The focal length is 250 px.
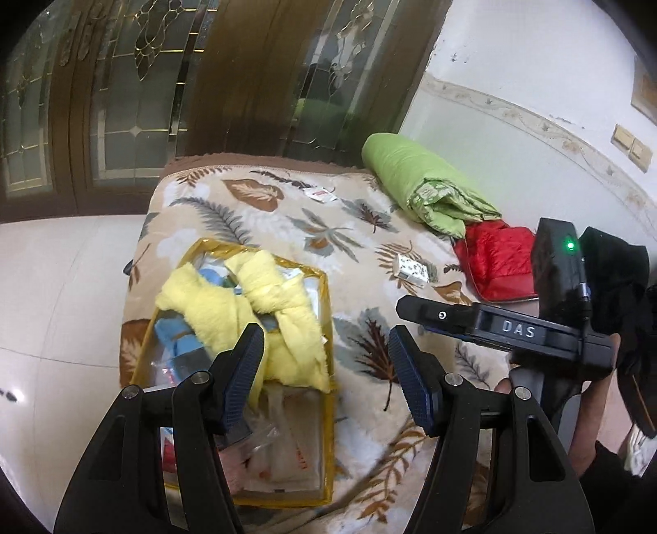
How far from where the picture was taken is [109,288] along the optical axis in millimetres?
651

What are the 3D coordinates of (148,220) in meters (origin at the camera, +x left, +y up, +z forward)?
(0.337, 0.093, 0.388)

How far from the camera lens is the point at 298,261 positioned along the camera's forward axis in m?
0.411

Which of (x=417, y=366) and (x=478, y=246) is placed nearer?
(x=417, y=366)

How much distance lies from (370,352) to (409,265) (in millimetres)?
219

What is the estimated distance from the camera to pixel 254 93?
830 mm

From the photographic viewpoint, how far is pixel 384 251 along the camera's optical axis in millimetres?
529

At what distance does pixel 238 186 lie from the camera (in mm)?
522

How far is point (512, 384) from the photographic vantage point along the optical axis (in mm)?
134

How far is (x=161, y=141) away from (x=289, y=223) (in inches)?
34.06

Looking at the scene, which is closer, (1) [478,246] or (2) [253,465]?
(2) [253,465]

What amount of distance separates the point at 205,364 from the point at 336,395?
0.530 ft

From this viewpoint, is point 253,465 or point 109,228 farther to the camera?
point 109,228

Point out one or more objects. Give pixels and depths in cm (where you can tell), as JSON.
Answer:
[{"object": "rolled green quilt", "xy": [423, 188], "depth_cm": 57.3}, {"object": "leaf-patterned blanket", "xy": [360, 229], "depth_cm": 57.0}, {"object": "yellow fluffy cloth", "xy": [246, 313], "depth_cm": 20.7}, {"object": "open yellow-edged clear storage bag", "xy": [301, 438]}]

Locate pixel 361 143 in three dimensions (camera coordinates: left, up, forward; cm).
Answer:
(-18.0, 63.7, 117.0)

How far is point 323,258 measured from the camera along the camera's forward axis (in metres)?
0.444

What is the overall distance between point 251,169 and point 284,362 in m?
0.550

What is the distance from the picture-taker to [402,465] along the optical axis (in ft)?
0.641
